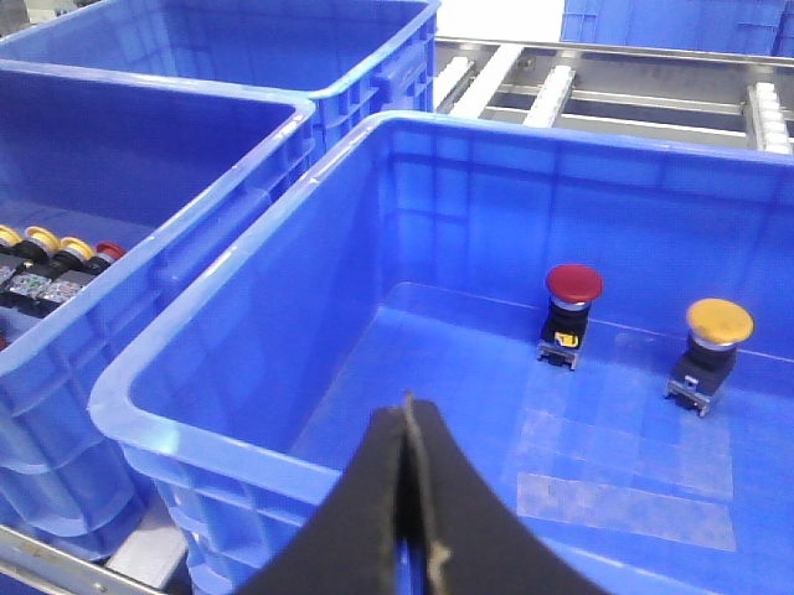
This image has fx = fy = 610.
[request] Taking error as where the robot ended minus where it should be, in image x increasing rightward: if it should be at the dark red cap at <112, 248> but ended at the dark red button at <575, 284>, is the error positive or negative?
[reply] Positive
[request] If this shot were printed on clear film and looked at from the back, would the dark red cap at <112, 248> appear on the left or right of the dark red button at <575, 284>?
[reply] Right
